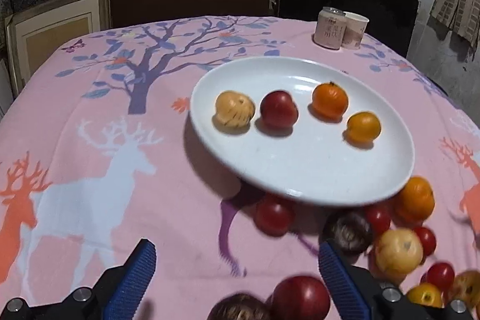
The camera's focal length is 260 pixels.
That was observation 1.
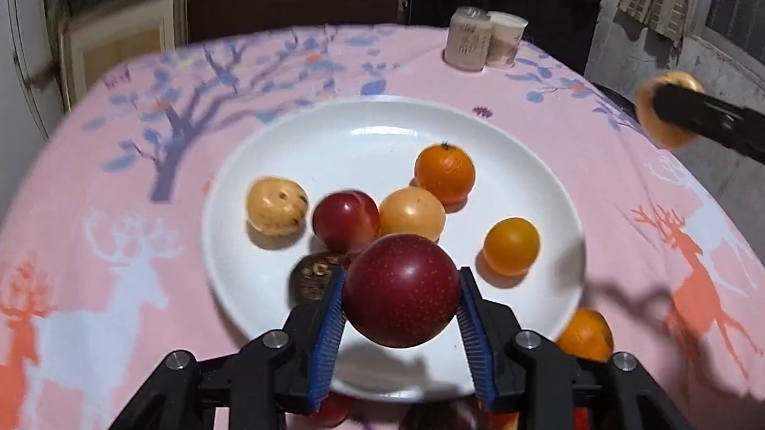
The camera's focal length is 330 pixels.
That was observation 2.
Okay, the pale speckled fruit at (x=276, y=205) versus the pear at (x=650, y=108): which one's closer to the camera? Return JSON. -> {"answer": "pear"}
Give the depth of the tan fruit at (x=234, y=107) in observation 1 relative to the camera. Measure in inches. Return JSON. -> {"answer_in": 10}
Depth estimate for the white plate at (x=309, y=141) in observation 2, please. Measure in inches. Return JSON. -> {"answer_in": 11}
